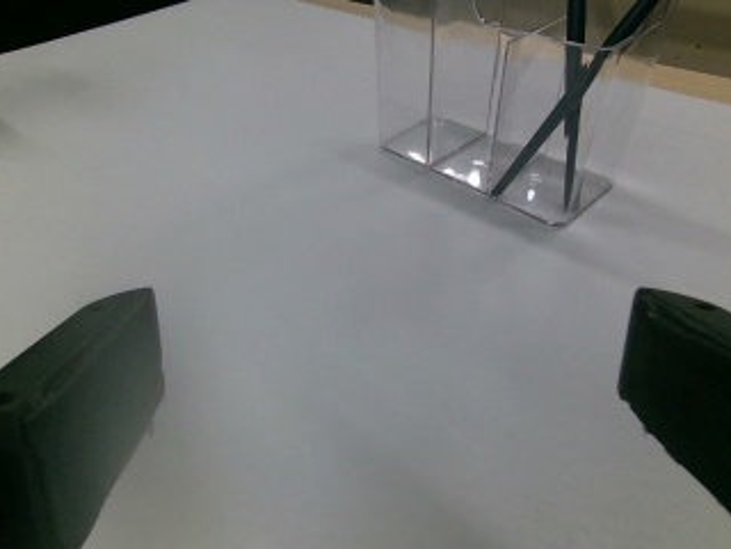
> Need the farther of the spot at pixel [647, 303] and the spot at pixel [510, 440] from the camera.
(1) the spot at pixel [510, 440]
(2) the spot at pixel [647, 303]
(1)
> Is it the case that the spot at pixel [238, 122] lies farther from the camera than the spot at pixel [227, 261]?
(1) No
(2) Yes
(2)
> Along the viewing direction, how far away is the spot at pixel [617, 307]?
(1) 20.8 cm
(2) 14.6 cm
(1)
